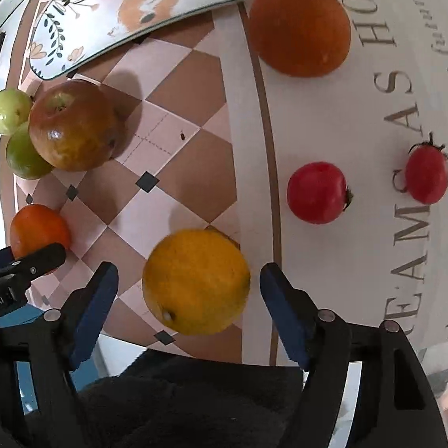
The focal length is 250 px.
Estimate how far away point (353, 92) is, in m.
0.106
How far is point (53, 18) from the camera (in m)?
0.186
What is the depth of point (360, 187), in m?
0.110
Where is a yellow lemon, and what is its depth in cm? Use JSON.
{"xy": [197, 279], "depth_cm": 10.6}
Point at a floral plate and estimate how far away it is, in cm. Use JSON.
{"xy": [78, 26], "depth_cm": 18.1}
